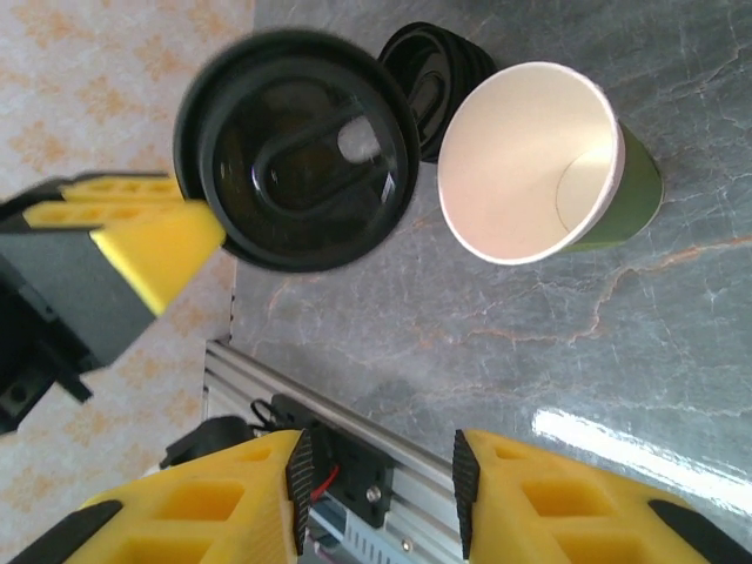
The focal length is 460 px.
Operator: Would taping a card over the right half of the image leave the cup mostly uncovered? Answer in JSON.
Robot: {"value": "no"}
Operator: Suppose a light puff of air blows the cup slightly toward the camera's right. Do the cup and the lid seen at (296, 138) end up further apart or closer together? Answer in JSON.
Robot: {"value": "further apart"}
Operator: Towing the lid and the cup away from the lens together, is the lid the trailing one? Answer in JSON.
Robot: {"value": "yes"}
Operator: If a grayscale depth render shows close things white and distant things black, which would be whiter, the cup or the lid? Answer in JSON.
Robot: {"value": "the lid"}
